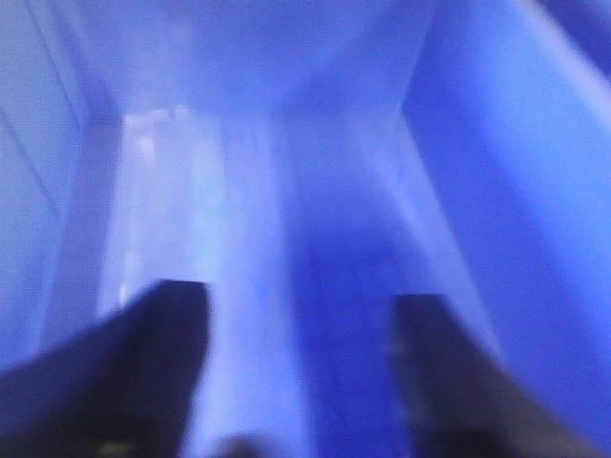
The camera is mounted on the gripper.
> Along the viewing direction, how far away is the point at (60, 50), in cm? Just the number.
38.1
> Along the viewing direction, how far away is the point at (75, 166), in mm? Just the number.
396
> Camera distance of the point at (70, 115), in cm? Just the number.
39.1
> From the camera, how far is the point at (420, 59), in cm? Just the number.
43.7
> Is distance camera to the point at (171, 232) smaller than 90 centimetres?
Yes.
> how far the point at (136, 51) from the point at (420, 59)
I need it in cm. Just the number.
25.3
